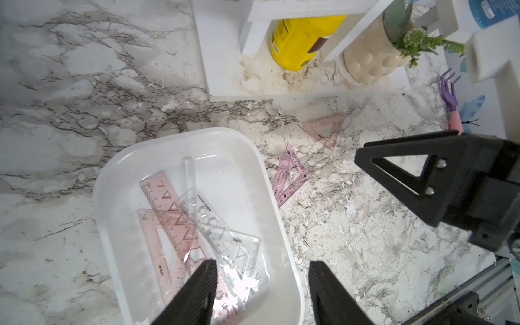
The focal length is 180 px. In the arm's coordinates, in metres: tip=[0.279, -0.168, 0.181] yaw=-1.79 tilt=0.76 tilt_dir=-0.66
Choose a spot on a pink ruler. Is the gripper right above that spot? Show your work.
Pink ruler: pixel (336, 119)
Going straight down, the gripper lands at: (215, 230)
Gap right in the picture ≈ 0.220 m
Gap up in the picture ≈ 0.186 m
Picture right, in the arm's axes = (cos(yaw), sin(yaw)) = (cos(-1.79), sin(-1.79)) = (-0.217, -0.976)
Picture up, in the arm's axes = (-sin(yaw), cos(yaw)) = (0.976, -0.217)
Move = gap right × picture right + gap up × picture up = 0.220 × (-0.217, -0.976) + 0.186 × (0.976, -0.217) = (0.134, -0.255) m
New position = tip + move = (0.279, -0.168) + (0.134, -0.255) = (0.413, -0.423) m
Length of the move = √(0.134² + (-0.255)²) = 0.288 m
Lined up (within 0.02 m)? 0.288 ≥ 0.02, so no
